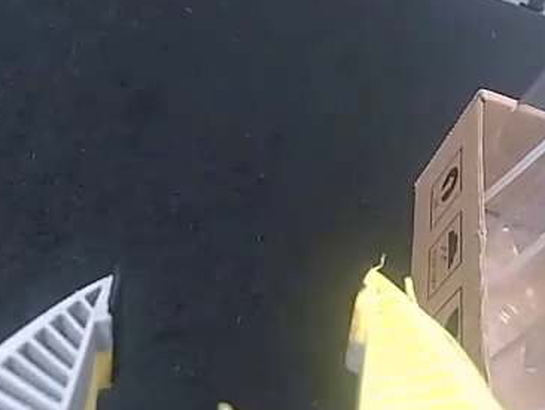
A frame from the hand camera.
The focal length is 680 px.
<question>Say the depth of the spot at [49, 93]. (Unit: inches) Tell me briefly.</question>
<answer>The camera is separated from the spot at [49, 93] by 10.8 in.</answer>
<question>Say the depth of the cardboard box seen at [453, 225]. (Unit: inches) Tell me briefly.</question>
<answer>The camera is separated from the cardboard box seen at [453, 225] by 9.1 in.</answer>
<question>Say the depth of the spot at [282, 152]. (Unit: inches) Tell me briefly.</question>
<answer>The camera is separated from the spot at [282, 152] by 11.5 in.</answer>
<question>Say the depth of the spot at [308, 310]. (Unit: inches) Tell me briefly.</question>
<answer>The camera is separated from the spot at [308, 310] by 9.5 in.</answer>
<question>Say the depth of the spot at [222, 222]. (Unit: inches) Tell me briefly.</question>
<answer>The camera is separated from the spot at [222, 222] by 10.1 in.</answer>
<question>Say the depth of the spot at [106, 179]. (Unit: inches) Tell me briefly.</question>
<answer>The camera is separated from the spot at [106, 179] by 10.0 in.</answer>
